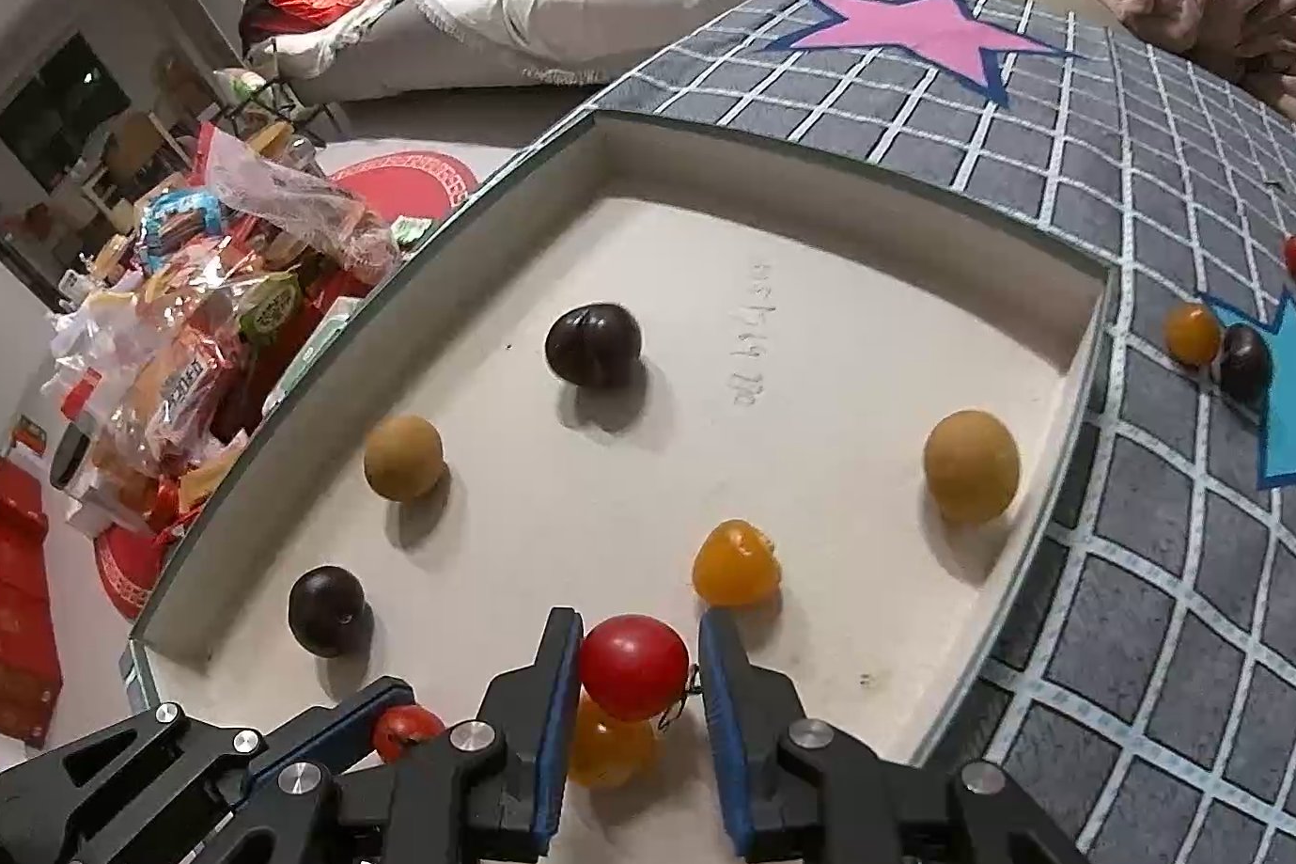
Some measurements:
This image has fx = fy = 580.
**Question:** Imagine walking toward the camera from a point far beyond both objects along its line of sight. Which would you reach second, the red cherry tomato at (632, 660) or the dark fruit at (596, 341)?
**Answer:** the red cherry tomato

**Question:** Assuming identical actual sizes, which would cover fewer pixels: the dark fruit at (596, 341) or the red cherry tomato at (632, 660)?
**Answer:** the dark fruit

